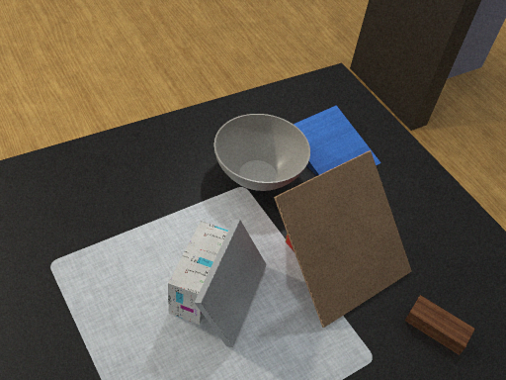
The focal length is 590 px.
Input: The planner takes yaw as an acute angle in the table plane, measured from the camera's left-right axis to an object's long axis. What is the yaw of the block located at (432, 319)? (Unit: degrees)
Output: 36 deg
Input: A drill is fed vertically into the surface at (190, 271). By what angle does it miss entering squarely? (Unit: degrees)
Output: 0 deg
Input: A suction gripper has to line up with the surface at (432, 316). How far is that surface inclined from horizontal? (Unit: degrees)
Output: 0 deg
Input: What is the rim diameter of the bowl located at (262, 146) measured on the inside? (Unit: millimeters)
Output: 147 mm
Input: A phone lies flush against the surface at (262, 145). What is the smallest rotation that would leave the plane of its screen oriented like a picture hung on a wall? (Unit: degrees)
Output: 42 deg
